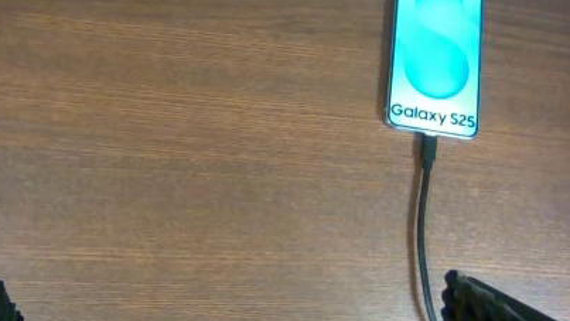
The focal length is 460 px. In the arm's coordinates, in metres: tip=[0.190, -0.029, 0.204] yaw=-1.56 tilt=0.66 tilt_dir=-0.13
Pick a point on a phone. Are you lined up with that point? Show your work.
Phone: pixel (437, 19)
Spot straight below the gripper: (196, 253)
Error right in the image ≈ 0.179 m
Error up in the image ≈ 0.175 m
Image right, in the arm's axes = (cos(yaw), sin(yaw)) = (cos(-1.56), sin(-1.56)) = (0.011, -1.000)
Image up, in the arm's axes = (-sin(yaw), cos(yaw)) = (1.000, 0.011)
Move = error right × image right + error up × image up = 0.179 × (0.011, -1.000) + 0.175 × (1.000, 0.011) = (0.177, -0.177) m
Goal = tip + move = (0.190, -0.029) + (0.177, -0.177) = (0.367, -0.206) m
Length of the move = √(0.177² + (-0.177)²) = 0.250 m
Lined up (within 0.02 m)? 0.250 ≥ 0.02, so no
